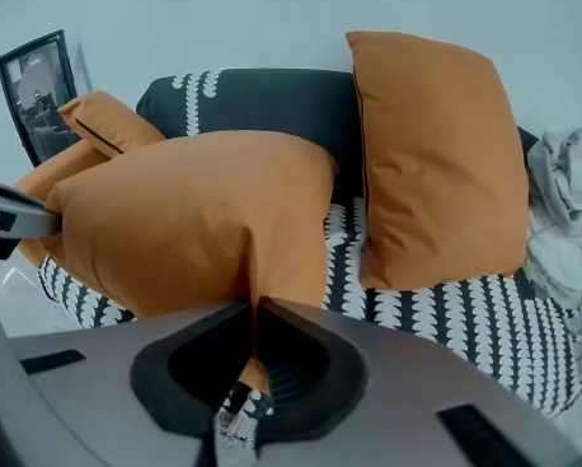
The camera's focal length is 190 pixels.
Find the backrest and give the pixel. Don't guess: give none if it isn't shown. [247, 104]
When you look at this picture and think about how far things are from the camera, which would you say is nearer, pixel [347, 307] or pixel [324, 75]? pixel [347, 307]
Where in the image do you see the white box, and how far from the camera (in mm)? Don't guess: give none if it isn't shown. none
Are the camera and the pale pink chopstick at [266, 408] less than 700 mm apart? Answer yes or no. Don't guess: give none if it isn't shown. none
depth of pixel [364, 144]
In mm, please. 336 mm
